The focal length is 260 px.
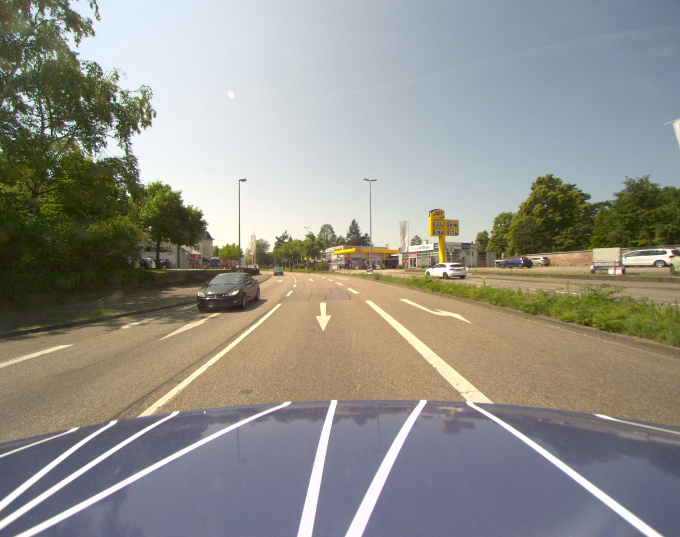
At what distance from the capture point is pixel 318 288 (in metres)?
19.3

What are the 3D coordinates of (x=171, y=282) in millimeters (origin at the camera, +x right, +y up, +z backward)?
(-12886, -1027, -19804)

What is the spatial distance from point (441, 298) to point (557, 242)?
54.8 metres

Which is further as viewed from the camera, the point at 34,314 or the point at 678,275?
the point at 678,275

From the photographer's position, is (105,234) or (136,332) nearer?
(136,332)

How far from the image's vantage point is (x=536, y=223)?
49.5 meters

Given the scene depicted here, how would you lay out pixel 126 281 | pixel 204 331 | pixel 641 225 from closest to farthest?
1. pixel 204 331
2. pixel 126 281
3. pixel 641 225

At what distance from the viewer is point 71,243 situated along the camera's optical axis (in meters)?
11.8

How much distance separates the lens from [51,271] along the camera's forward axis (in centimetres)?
1132

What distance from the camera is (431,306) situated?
33.4ft

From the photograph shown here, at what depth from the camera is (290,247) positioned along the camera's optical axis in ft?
240

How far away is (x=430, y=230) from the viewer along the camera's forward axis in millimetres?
34564

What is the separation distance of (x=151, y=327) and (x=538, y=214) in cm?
6568

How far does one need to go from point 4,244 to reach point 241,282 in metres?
8.07

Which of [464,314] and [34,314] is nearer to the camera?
[464,314]

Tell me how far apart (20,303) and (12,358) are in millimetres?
7295

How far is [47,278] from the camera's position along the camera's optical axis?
10.9 metres

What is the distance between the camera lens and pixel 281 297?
14441mm

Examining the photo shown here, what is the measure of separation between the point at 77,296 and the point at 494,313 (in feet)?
57.4

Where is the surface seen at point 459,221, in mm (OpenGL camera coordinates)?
(15633, 6191, -34945)

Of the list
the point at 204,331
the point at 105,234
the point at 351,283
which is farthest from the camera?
the point at 351,283

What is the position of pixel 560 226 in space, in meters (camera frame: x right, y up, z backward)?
(42.81, 8.17, -52.13)

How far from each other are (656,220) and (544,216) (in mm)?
20036
